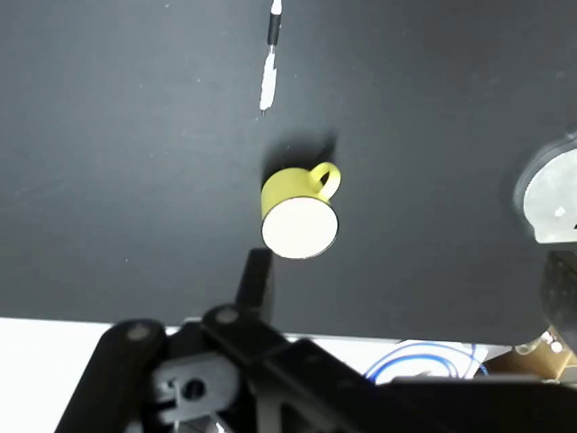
Say whether the spot at (498,328) sits closer to the lens than the pen at (270,64) does.
(1) Yes
(2) No
2

Does the spot at (150,299) lie beyond 40 cm of the camera?
(1) No
(2) Yes
2

Tell me the distance from the viewpoint to the spot at (169,18).
(1) 30.1 cm
(2) 54.3 cm
2

Say the depth of the spot at (10,264).
(1) 35.0 cm
(2) 70.2 cm
2

Is the spot at (355,395) nearer the camera than the spot at (12,226) is?
(1) Yes
(2) No
1

What depth would a depth sensor at the camera report for the spot at (37,133)?
(1) 30.3 cm
(2) 60.1 cm
(3) 15.2 cm
2

Give me the direct distance from the spot at (150,299) to the pen at (270,64).
(1) 39.9 cm
(2) 27.6 cm
1

I'm wondering how far the spot at (10,264) is from the spot at (498,328).
(1) 30.5 cm
(2) 80.1 cm
(3) 49.4 cm
2

